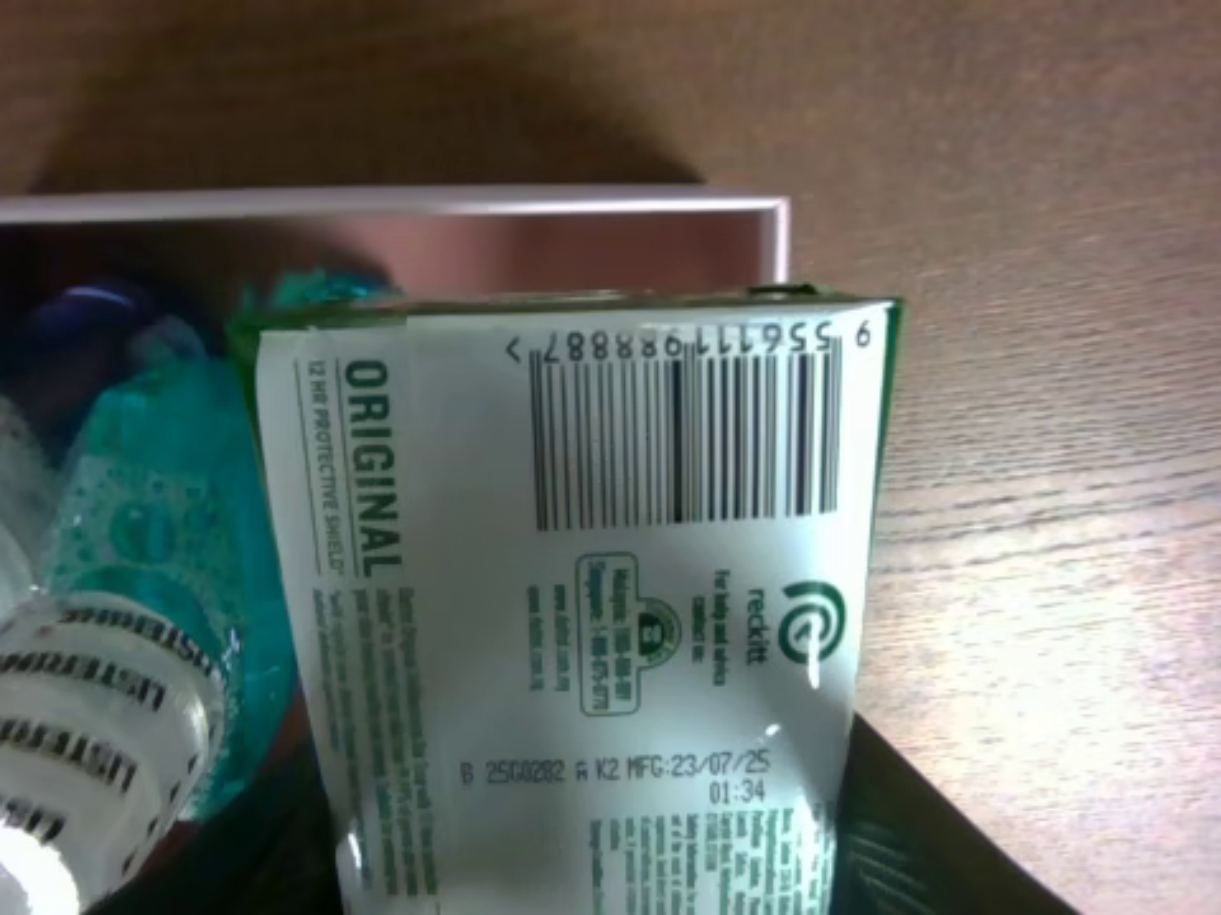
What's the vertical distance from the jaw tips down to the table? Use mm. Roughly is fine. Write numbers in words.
one hundred fifty-nine millimetres

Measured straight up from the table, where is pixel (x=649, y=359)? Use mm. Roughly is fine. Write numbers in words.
one hundred seventy-six millimetres

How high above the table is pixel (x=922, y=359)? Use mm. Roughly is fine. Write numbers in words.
zero millimetres

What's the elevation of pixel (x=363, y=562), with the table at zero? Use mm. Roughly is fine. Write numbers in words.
one hundred seventy-eight millimetres

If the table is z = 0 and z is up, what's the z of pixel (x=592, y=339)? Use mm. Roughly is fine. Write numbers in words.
one hundred seventy-six millimetres

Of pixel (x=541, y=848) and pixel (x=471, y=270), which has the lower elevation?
pixel (x=471, y=270)

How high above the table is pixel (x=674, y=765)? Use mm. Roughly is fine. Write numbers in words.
one hundred seventy-nine millimetres

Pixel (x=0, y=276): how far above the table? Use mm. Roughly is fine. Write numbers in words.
seventeen millimetres

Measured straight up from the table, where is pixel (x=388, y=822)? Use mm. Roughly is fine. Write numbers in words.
one hundred eighty millimetres

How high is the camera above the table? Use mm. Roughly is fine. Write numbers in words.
two hundred thirty-seven millimetres

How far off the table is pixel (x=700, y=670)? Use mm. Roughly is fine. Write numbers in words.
one hundred seventy-eight millimetres

